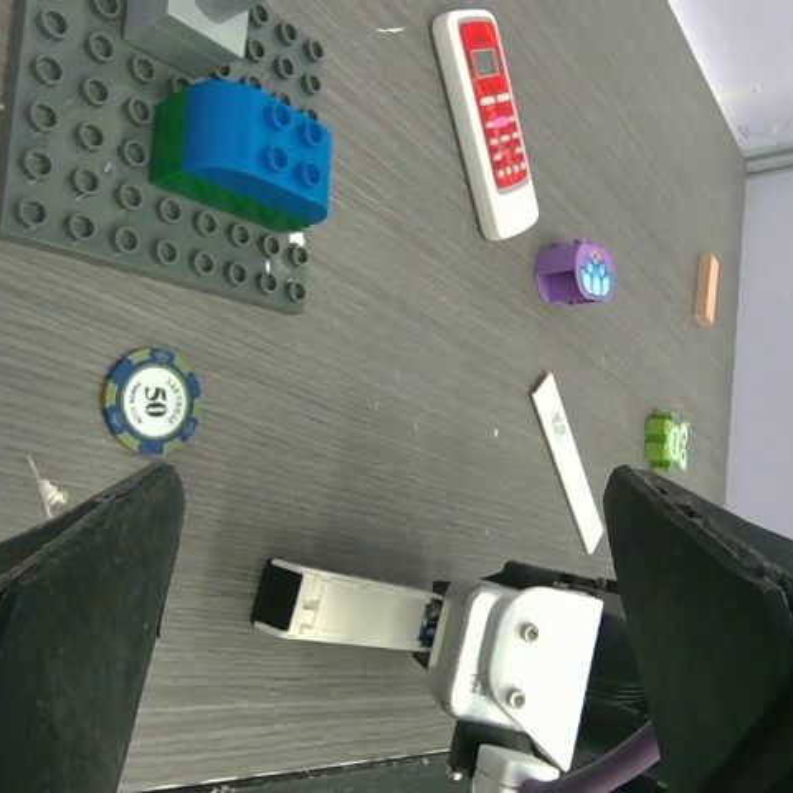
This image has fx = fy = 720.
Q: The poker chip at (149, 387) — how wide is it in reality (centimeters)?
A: 3.6 centimeters
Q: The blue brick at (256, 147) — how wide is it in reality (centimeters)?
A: 3.5 centimeters
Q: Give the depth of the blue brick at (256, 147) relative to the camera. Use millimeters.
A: 251 millimeters
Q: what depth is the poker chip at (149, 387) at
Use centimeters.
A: 26.6 centimeters
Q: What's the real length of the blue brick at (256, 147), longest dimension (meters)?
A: 0.054 meters
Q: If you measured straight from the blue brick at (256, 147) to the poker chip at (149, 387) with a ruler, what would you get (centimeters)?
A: 9.6 centimeters
